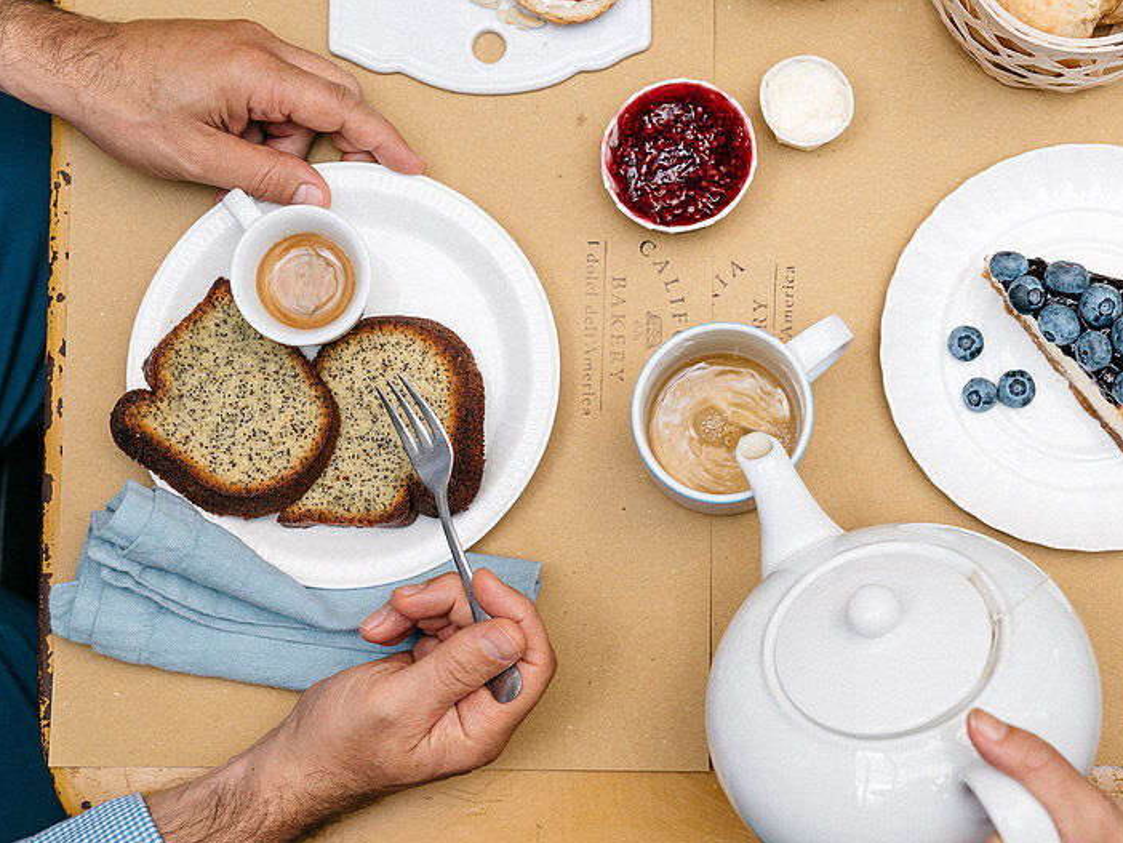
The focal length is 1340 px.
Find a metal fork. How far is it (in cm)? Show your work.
Position in the image: (434, 480)
Edge pixels: (399, 375), (512, 698)
Size in the image = √((512 - 399)² + (698 - 375)²) = 342 px
Real size ≈ 18.0 cm
Depth = focal length · real size / size in the image = 1340 · 18.0 / 342 = 70.5 cm
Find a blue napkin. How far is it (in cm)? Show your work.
Position in the image: (216, 600)
Edge pixels: (55, 586), (536, 595)
Size in the image = √((536 - 55)² + (595 - 586)²) = 481 px
Real size ≈ 26.1 cm
Depth = focal length · real size / size in the image = 1340 · 26.1 / 481 = 72.7 cm
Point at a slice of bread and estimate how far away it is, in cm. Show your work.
Position in the image: (229, 415)
Edge pixels: (155, 349), (309, 485)
Size in the image = √((309 - 155)² + (485 - 349)²) = 205 px
Real size ≈ 11.2 cm
Depth = focal length · real size / size in the image = 1340 · 11.2 / 205 = 73.2 cm
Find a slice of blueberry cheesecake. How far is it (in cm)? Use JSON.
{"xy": [1115, 343], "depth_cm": 71.3}
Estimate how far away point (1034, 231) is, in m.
0.74
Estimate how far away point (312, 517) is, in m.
0.74
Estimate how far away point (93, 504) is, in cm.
74.3
